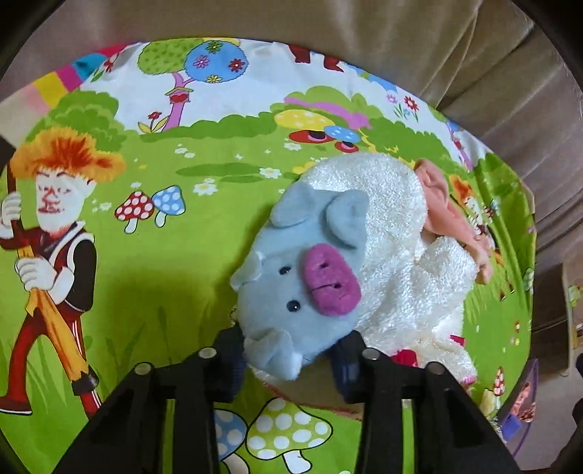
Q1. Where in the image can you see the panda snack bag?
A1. Panda snack bag not found

Q2. Which lies at a shorter distance from the camera: the surface at (112, 306) or the surface at (184, 97)?
A2. The surface at (112, 306)

Q3. How much distance separates the camera from the surface at (445, 295)?
A3. About 10.9 cm

